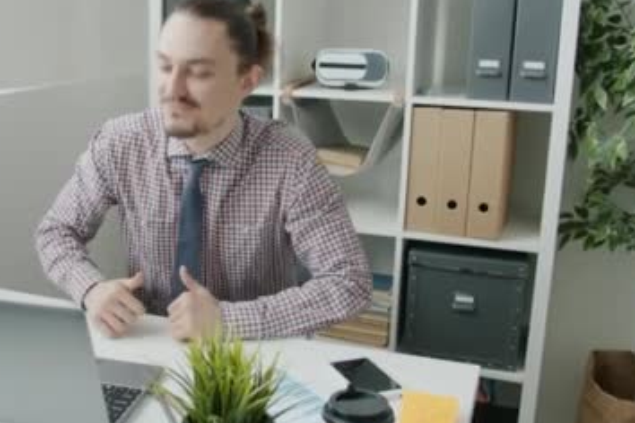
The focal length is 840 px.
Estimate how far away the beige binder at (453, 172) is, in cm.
221.9
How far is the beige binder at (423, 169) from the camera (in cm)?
225.2
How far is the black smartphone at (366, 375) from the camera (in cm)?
134.4
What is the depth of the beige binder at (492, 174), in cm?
218.7
